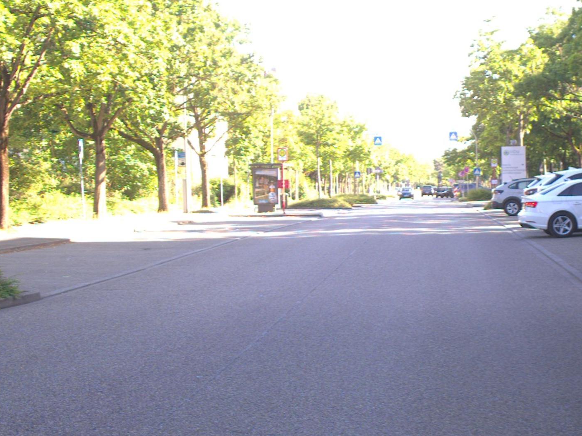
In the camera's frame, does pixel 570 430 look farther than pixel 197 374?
No

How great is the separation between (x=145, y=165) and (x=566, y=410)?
64.6 metres

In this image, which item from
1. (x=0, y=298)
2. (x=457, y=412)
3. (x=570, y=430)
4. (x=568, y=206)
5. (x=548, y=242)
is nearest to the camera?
(x=570, y=430)

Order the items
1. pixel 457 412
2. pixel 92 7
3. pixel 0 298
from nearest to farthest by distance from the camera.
1. pixel 457 412
2. pixel 0 298
3. pixel 92 7

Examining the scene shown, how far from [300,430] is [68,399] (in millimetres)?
2185

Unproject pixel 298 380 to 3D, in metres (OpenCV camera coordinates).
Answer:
(0.06, 1.25, 10.99)

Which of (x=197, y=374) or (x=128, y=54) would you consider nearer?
(x=197, y=374)

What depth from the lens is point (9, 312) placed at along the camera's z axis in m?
17.5

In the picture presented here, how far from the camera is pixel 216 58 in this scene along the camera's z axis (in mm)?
49363

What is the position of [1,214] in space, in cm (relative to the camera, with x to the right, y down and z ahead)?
(-954, -13, 4678)

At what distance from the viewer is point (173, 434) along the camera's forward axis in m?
8.64

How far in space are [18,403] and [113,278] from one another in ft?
43.4

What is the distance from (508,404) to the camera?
975cm

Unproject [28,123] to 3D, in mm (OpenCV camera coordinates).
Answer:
(-9118, -3273, 49336)

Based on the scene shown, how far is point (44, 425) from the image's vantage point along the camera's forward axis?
9.10 meters

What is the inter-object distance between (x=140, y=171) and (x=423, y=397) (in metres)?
67.7

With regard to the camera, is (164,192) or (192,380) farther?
(164,192)

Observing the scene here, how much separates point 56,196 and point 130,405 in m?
48.1

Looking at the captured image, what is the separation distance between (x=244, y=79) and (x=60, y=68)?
9.18m

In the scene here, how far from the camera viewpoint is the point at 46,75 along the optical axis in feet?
131

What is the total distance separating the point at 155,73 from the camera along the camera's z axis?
44348 mm

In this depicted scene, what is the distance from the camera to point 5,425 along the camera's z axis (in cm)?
919

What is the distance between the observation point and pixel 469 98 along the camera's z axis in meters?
78.1
